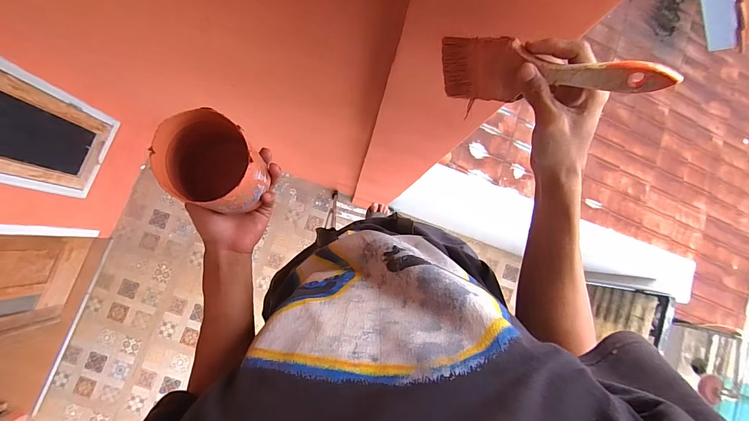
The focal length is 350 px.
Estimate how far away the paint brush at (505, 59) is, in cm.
32.3
